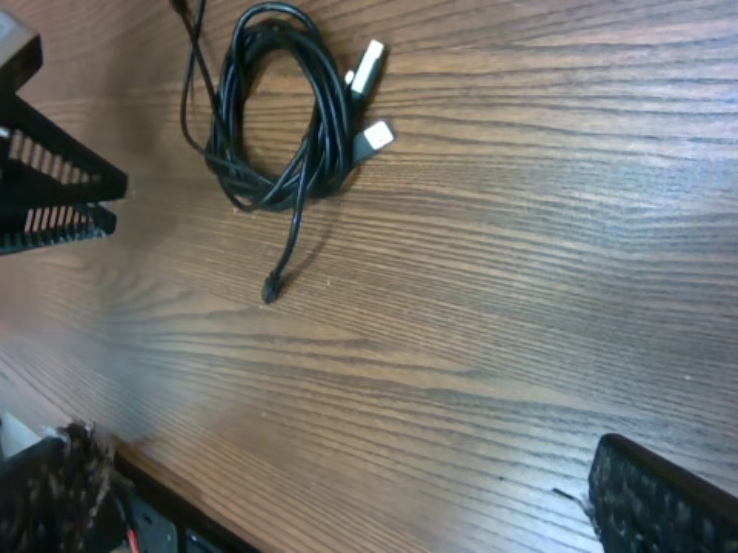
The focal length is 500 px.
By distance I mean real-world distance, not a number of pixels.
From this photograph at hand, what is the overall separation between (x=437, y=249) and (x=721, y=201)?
0.126m

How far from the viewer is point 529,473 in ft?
0.840

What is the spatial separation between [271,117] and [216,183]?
75mm

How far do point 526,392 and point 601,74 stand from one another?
15.0 cm

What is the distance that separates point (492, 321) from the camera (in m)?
0.258

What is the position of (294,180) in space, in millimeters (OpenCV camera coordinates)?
(-45, -57, 296)

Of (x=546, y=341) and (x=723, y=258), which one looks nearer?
(x=723, y=258)

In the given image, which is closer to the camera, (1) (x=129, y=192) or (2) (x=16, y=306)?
(1) (x=129, y=192)

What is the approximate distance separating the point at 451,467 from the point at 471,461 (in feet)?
0.047

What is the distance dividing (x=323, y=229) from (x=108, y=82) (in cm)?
28.7

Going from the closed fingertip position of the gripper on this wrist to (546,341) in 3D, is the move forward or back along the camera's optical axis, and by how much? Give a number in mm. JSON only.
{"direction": "forward", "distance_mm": 148}

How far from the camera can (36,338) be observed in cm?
62.8

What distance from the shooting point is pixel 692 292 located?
205 millimetres

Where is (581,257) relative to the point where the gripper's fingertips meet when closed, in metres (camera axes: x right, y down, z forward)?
(0.100, -0.043, 0.133)

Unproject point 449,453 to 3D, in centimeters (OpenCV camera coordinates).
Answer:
(4.5, 10.0, 28.3)

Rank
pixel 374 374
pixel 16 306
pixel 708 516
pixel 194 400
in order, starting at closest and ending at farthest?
pixel 708 516, pixel 374 374, pixel 194 400, pixel 16 306

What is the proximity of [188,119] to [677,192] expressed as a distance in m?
0.332

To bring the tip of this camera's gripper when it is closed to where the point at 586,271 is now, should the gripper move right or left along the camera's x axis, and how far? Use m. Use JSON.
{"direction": "right", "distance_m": 0.102}

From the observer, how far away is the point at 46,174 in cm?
26.0

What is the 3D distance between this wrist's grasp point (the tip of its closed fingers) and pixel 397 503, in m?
0.240

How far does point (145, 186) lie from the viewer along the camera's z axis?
1.414 ft

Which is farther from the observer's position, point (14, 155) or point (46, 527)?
point (14, 155)

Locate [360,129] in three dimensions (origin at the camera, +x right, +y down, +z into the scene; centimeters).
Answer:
(-0.5, -8.5, 29.0)

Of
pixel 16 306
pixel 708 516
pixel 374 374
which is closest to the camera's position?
pixel 708 516

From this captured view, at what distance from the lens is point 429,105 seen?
262 millimetres

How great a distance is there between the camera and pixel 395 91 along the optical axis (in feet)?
0.896

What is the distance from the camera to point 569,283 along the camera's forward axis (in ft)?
0.764
